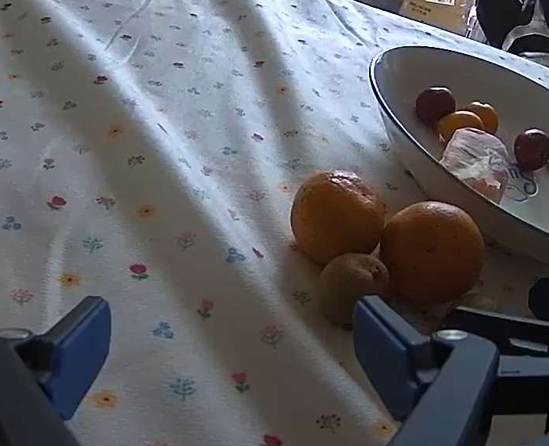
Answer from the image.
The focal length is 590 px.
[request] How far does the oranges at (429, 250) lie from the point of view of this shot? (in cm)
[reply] 22.4 centimeters
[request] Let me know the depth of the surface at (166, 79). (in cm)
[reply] 32.7 centimeters
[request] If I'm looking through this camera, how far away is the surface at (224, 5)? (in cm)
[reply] 44.2 centimeters
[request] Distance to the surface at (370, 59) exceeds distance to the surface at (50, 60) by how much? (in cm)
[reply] 13.8 centimeters
